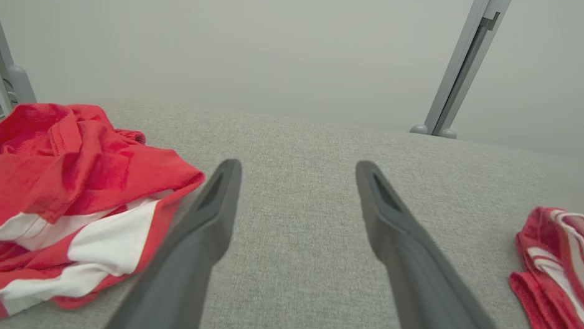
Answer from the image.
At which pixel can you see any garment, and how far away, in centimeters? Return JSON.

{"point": [564, 282], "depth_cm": 19}

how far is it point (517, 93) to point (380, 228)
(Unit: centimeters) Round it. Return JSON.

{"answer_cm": 75}

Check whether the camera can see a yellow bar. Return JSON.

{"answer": false}

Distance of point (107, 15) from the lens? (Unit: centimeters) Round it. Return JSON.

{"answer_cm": 63}

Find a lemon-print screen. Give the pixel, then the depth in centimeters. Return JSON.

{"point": null, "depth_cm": null}

